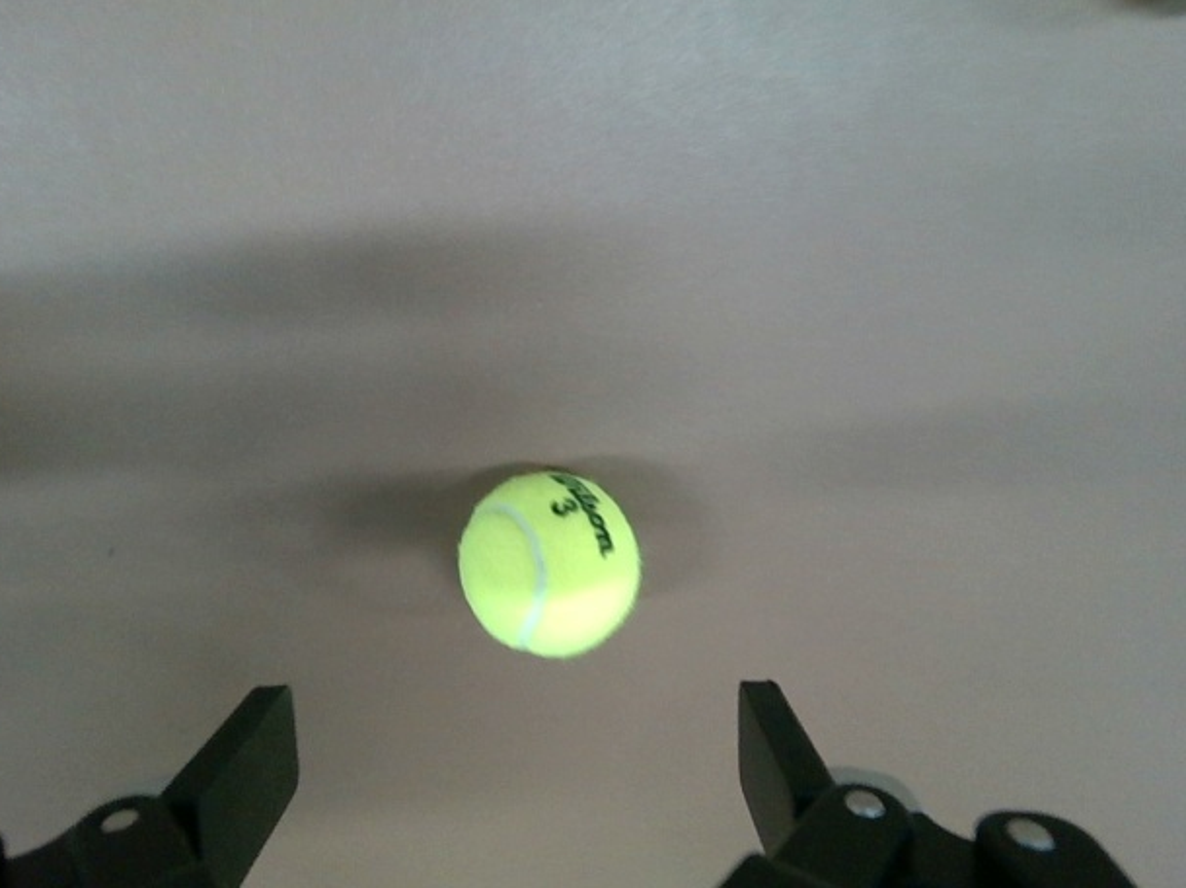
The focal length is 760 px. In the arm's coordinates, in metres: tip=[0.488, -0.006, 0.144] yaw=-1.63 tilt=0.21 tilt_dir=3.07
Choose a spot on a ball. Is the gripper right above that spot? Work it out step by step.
Ball: pixel (552, 561)
Going straight down, the gripper lands at: (533, 501)
Gap right in the picture ≈ 0.007 m
Gap up in the picture ≈ -0.017 m
Picture right, in the arm's axes = (cos(yaw), sin(yaw)) = (cos(-1.63), sin(-1.63)) = (-0.059, -0.998)
Picture up, in the arm's axes = (-sin(yaw), cos(yaw)) = (0.998, -0.059)
Move = gap right × picture right + gap up × picture up = 0.007 × (-0.059, -0.998) + (-0.017) × (0.998, -0.059) = (-0.017, -0.006) m
Target = tip + move = (0.488, -0.006) + (-0.017, -0.006) = (0.471, -0.012) m
Length of the move = √((-0.017)² + (-0.006)²) = 0.018 m
Lined up (within 0.02 m)? 0.018 < 0.02, so yes
